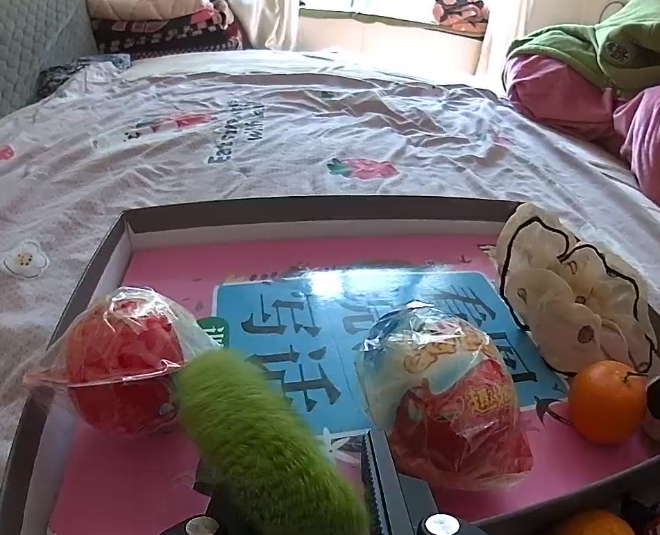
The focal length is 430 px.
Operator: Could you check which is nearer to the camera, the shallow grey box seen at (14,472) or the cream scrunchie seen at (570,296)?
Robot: Should be the shallow grey box.
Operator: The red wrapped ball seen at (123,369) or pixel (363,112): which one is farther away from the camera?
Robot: Pixel (363,112) is further away.
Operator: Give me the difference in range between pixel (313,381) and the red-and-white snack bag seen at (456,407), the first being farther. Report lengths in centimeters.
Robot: 6.4cm behind.
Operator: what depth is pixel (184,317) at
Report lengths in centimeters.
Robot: 15.1cm.
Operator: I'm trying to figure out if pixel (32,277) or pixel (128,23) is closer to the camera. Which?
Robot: Pixel (32,277), it seems.
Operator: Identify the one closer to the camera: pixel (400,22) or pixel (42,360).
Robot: It's pixel (42,360).
